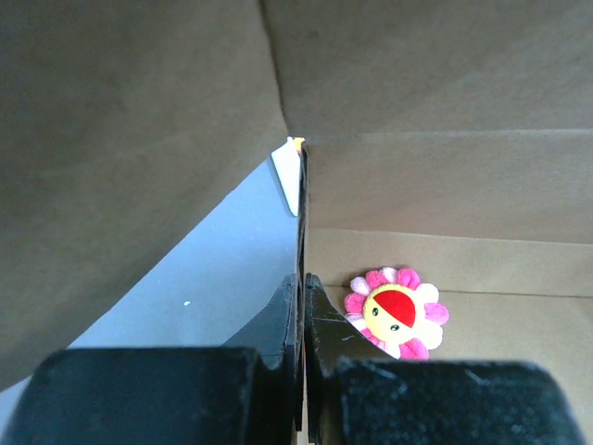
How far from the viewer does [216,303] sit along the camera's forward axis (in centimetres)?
24.8

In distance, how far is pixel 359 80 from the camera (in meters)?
0.111

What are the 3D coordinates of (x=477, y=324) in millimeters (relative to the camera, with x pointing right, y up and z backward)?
(127, -73, -259)

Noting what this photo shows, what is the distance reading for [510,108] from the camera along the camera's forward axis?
0.120 m

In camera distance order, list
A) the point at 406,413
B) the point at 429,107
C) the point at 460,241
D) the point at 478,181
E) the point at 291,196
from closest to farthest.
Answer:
1. the point at 406,413
2. the point at 429,107
3. the point at 478,181
4. the point at 460,241
5. the point at 291,196

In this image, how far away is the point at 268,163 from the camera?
31.7cm

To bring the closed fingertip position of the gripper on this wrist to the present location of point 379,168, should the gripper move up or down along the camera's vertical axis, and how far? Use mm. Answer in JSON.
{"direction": "up", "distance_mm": 44}

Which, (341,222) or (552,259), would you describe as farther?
(552,259)

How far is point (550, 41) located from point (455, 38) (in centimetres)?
2.5

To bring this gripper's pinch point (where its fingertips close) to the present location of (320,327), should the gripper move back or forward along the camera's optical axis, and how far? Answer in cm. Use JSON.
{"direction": "back", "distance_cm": 6.8}

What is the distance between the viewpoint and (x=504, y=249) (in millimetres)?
264

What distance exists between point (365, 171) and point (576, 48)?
3.46 inches

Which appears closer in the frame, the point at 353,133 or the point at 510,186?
the point at 353,133

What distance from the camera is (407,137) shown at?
140 millimetres

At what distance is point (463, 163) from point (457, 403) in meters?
0.145

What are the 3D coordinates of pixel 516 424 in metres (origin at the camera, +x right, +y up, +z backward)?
(0.017, -0.016, -0.029)

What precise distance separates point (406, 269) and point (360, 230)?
0.043m

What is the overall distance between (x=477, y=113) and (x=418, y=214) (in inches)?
4.04

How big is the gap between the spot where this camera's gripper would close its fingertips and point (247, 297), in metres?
0.118

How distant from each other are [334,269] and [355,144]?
0.124 meters

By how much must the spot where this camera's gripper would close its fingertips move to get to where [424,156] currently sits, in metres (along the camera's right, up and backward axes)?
(0.051, 0.047, -0.003)

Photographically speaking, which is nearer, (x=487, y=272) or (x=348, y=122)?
(x=348, y=122)

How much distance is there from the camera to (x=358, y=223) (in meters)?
0.239

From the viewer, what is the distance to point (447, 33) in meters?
0.092

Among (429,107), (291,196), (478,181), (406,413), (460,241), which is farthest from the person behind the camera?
(291,196)

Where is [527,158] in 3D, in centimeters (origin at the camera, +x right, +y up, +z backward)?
(9.5, 2.7, -15.1)

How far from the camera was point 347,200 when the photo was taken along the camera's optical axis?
0.203 meters
